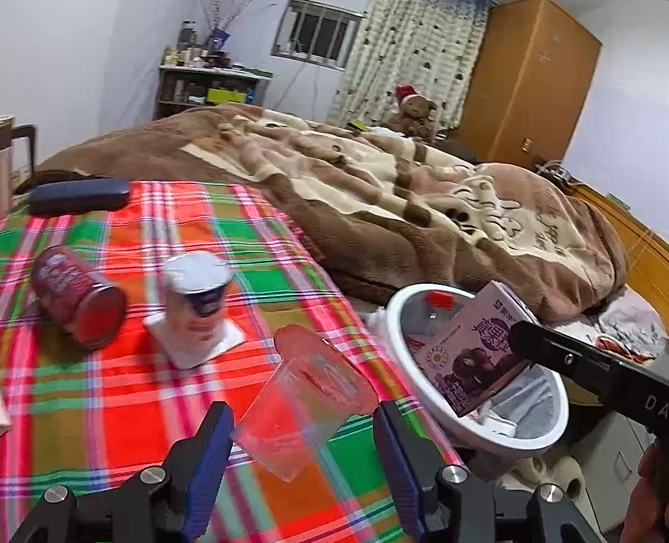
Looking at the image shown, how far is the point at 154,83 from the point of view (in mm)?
1814

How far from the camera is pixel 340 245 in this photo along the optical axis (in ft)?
1.917

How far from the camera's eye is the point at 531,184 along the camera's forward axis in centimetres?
99.9

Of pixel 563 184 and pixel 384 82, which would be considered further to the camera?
pixel 384 82

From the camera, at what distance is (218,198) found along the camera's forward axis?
468 mm

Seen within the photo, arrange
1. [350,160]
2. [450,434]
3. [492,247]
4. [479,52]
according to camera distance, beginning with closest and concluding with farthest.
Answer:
1. [450,434]
2. [492,247]
3. [350,160]
4. [479,52]

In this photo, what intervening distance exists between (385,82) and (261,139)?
5.738 feet

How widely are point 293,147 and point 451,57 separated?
78.56 inches

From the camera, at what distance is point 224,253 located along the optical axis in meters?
0.353

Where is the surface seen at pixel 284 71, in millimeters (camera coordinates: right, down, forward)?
(-337, -1544, 2293)

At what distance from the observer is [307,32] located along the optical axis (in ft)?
7.168

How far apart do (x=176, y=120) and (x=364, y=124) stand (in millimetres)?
1850

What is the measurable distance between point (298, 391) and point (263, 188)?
0.618 m

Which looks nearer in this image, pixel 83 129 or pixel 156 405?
pixel 156 405

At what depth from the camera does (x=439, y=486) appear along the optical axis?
69 mm

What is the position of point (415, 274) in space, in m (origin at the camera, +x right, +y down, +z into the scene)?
(0.152, 0.004, 0.636)

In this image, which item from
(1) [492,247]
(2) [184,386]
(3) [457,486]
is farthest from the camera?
(1) [492,247]

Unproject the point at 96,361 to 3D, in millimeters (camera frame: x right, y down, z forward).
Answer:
(-165, 58, 191)

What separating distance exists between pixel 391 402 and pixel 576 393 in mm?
999

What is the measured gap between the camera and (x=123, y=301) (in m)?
0.214

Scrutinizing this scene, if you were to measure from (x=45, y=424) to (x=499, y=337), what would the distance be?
0.277 m

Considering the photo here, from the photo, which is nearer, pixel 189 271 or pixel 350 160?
pixel 189 271

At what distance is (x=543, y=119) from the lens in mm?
1733
